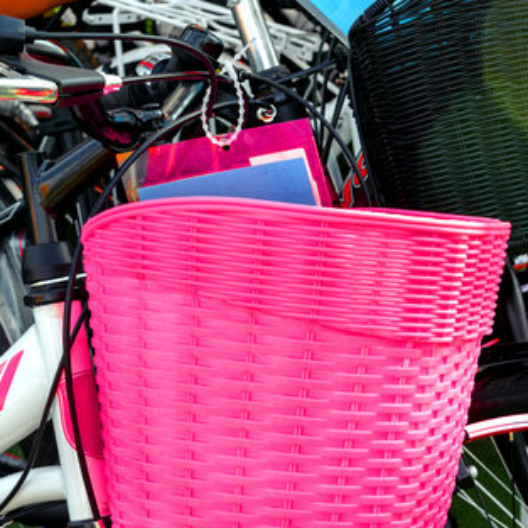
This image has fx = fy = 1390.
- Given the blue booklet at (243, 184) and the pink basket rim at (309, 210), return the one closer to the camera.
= pink basket rim
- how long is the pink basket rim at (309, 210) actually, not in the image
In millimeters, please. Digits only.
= 301
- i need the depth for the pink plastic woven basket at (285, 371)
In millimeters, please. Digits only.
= 1039
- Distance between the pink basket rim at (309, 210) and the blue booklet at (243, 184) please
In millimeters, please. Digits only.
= 173
